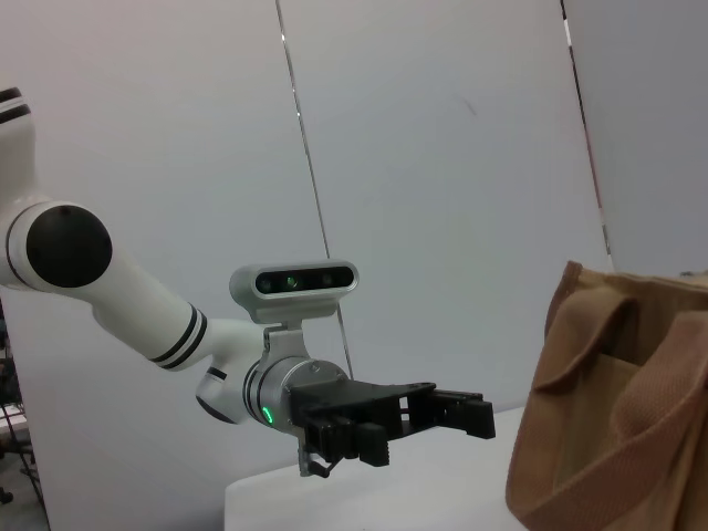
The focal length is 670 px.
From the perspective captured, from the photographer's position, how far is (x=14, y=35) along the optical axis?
2.758ft

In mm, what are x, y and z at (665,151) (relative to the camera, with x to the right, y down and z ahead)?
(402, -154, 896)

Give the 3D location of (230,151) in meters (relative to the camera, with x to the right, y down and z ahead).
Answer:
(-0.175, -0.156, 0.898)

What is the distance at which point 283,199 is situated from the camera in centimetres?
91.6

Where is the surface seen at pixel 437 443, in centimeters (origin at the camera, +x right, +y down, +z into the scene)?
(10.5, 24.3, 92.7)

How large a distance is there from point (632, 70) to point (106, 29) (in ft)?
2.278

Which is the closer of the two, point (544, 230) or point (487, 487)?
point (487, 487)

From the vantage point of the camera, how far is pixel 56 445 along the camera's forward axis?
856 millimetres

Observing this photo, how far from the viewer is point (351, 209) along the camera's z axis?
0.937m

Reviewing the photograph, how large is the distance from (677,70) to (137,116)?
2.261ft

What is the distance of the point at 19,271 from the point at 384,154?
549 mm

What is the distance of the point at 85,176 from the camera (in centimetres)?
86.1

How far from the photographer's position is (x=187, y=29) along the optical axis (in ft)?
2.894

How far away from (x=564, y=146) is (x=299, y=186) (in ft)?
1.326

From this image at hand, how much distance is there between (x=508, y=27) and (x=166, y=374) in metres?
0.684

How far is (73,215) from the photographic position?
0.515 metres

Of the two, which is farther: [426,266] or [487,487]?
[426,266]

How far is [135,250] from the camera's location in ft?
2.870

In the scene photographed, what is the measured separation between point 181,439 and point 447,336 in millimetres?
393

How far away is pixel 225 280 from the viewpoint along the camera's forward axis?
90.2 centimetres
